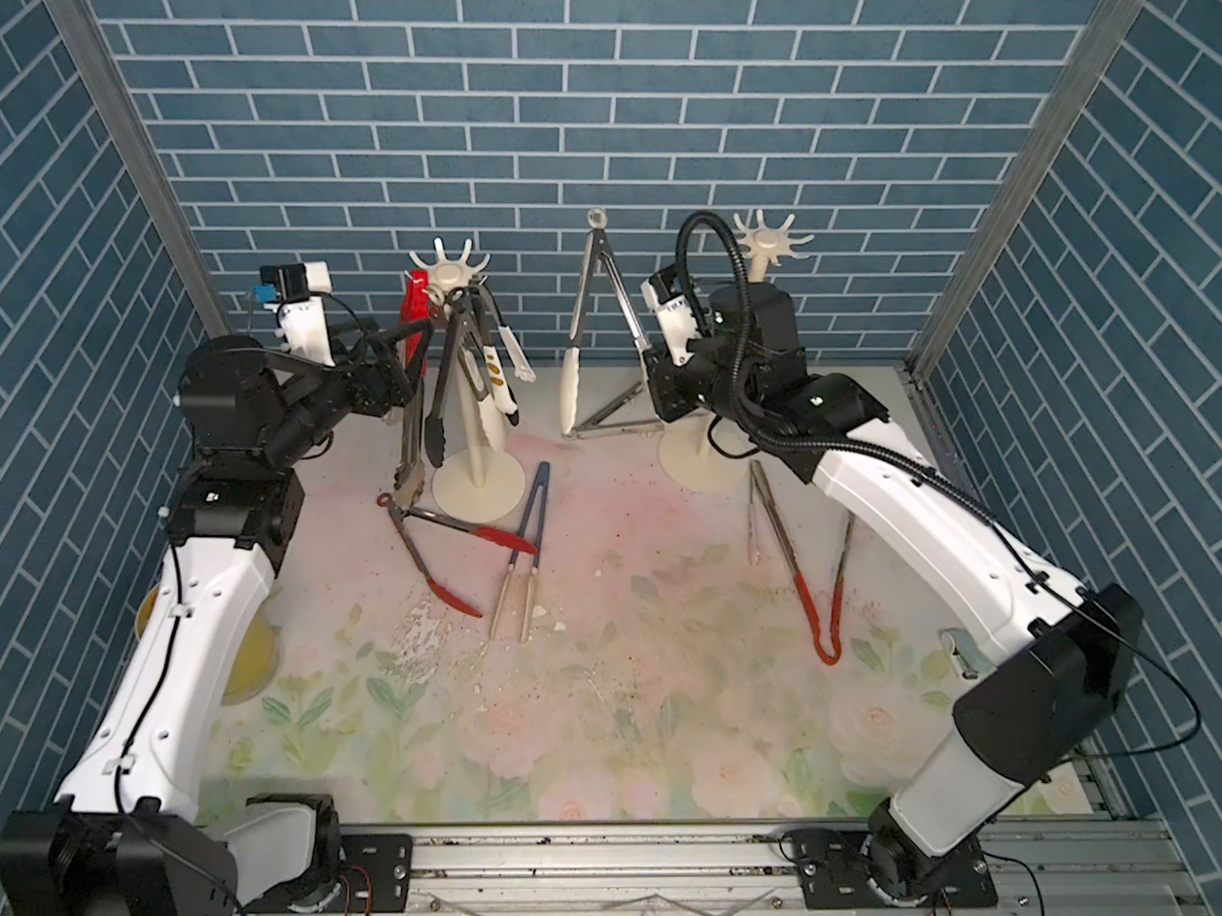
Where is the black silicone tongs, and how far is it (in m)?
(468, 312), 0.758 m
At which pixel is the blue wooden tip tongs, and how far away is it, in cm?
(543, 468), 108.4 cm
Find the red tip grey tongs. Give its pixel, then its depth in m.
(506, 539), 1.004 m
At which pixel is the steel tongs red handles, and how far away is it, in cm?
(831, 655), 90.5 cm
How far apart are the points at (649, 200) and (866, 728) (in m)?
0.747
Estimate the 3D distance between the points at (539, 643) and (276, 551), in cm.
45.9
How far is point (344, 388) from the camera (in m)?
0.624
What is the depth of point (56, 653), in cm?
81.4
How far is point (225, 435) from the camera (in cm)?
52.5
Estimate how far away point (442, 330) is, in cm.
77.1
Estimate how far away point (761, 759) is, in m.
0.830
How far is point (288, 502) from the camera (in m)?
0.552
